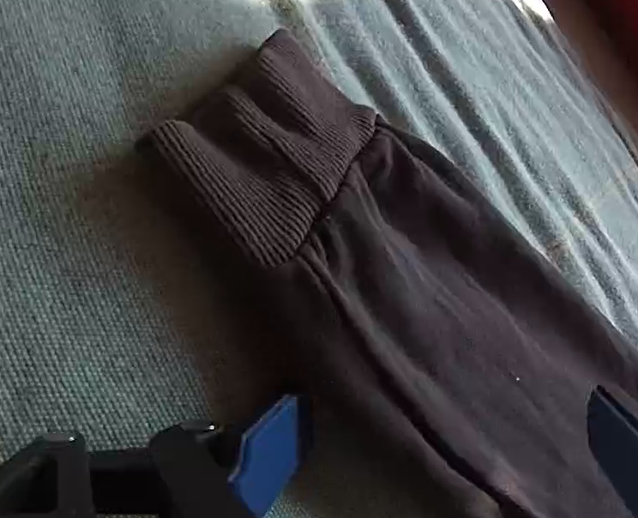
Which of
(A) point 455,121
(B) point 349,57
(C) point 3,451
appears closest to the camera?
(C) point 3,451

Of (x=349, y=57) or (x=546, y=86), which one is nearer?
(x=349, y=57)

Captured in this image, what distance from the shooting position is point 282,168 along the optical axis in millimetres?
165

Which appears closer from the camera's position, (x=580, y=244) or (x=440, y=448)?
(x=440, y=448)

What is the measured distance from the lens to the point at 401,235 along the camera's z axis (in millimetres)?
197

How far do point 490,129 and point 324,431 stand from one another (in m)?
0.185

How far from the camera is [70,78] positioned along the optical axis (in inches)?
6.06

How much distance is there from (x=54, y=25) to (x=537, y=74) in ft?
0.959

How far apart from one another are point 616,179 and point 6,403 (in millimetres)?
360

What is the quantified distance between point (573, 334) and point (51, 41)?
207 mm

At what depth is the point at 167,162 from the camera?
156 mm

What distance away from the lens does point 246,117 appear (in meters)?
0.170

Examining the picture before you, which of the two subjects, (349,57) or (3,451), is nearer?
(3,451)

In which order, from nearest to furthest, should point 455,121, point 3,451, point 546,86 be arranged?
1. point 3,451
2. point 455,121
3. point 546,86

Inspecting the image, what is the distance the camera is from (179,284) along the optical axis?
0.148 metres

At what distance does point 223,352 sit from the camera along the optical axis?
0.147 metres

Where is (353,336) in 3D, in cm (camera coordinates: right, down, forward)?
(0.8, 1.9, 15.3)

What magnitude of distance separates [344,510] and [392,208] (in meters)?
0.094

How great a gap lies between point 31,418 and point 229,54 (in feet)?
0.414

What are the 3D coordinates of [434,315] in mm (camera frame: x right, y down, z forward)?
(33, 16, 184)

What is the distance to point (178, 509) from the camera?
0.076 m

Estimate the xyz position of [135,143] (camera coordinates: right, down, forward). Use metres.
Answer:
(-0.048, -0.029, 0.158)

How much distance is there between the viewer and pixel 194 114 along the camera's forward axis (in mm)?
172
